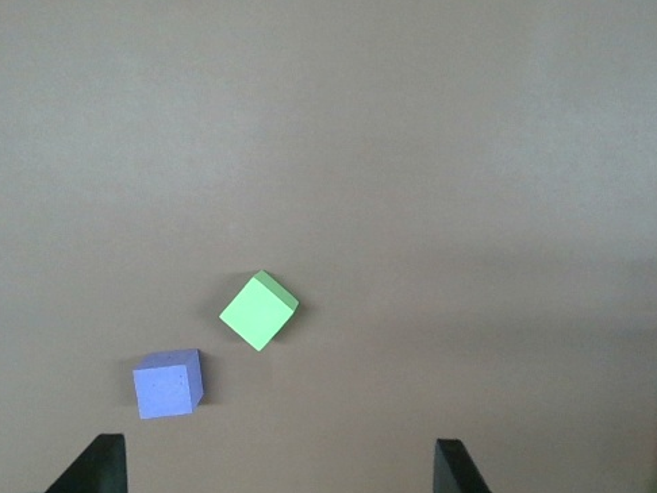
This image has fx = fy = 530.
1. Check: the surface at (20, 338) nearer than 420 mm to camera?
Nope
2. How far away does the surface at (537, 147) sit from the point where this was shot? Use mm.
Roughly 617 mm
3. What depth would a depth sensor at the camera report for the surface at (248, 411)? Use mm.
Roughly 651 mm
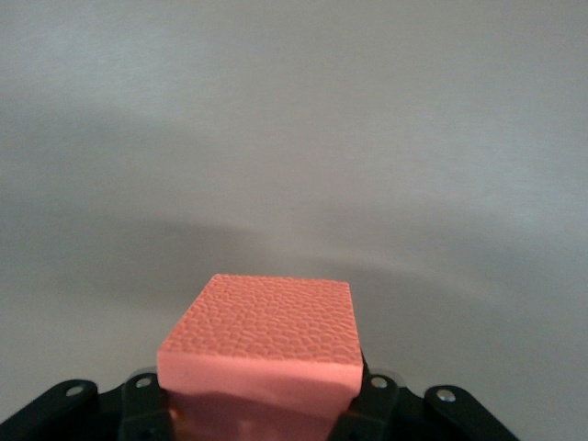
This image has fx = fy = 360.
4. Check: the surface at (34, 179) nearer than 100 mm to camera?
Nope
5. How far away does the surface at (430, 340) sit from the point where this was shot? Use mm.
Roughly 286 mm
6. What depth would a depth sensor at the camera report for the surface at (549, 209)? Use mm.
Roughly 263 mm
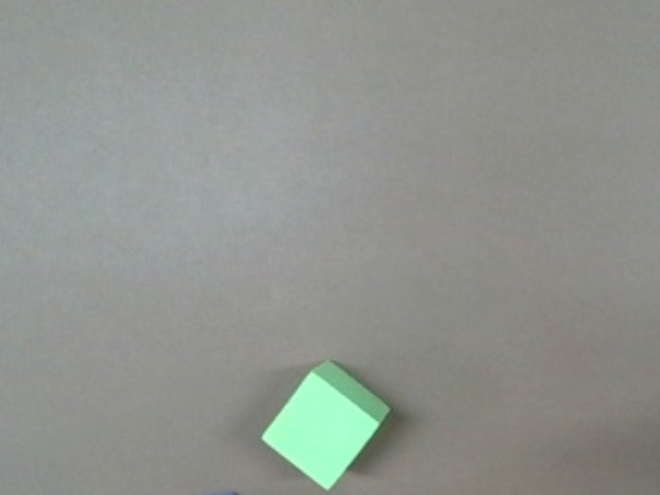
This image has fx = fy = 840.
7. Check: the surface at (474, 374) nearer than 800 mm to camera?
Yep
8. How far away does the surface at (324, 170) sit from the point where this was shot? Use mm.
Roughly 628 mm
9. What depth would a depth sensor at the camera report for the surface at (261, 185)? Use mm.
Roughly 636 mm
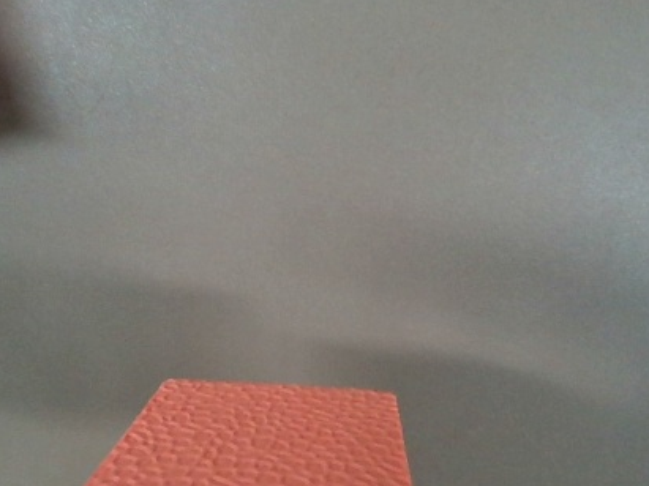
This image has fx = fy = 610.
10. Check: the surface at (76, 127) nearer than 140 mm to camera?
Nope
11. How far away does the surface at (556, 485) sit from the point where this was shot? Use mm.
Roughly 267 mm
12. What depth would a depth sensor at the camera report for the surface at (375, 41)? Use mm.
Roughly 240 mm
